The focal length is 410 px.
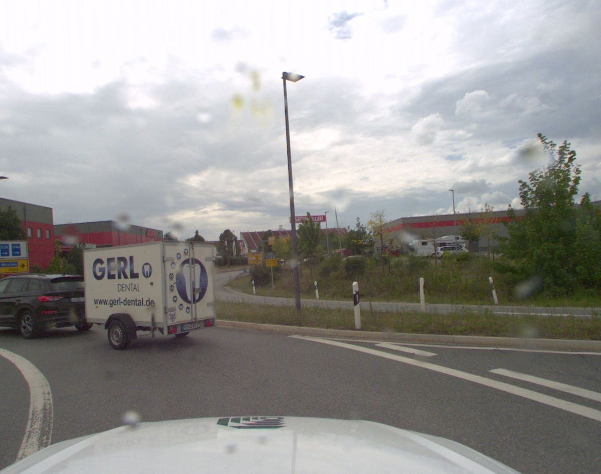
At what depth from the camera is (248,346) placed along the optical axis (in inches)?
303

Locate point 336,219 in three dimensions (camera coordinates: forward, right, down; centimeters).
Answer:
(4615, 352, -182)

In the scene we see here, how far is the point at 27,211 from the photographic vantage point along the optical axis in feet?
183

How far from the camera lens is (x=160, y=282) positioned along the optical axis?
7390 millimetres

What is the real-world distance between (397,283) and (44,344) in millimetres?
18382

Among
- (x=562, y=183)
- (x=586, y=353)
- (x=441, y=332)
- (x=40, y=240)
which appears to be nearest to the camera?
(x=586, y=353)

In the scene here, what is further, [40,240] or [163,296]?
[40,240]

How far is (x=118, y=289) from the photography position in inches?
313

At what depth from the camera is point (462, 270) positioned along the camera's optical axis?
2368 centimetres

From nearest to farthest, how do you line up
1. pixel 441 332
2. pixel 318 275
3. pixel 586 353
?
pixel 586 353 → pixel 441 332 → pixel 318 275

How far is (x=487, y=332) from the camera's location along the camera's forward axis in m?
7.91

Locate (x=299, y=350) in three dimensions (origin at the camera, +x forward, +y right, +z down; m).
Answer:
(7.11, -0.06, 1.96)

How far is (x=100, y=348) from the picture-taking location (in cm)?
777

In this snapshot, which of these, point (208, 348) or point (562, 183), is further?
point (562, 183)

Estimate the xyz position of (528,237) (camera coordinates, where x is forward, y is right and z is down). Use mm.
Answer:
(19235, 9592, 97)

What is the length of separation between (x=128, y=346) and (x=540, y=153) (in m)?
20.6

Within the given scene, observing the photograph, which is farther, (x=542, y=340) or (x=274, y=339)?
(x=274, y=339)

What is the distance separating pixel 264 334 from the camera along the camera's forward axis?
8.98 meters

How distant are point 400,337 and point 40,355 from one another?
6896mm

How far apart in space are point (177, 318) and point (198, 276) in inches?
37.6

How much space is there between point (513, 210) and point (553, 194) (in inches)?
90.9

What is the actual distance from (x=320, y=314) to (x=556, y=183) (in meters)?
15.1

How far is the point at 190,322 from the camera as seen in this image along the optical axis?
24.5ft
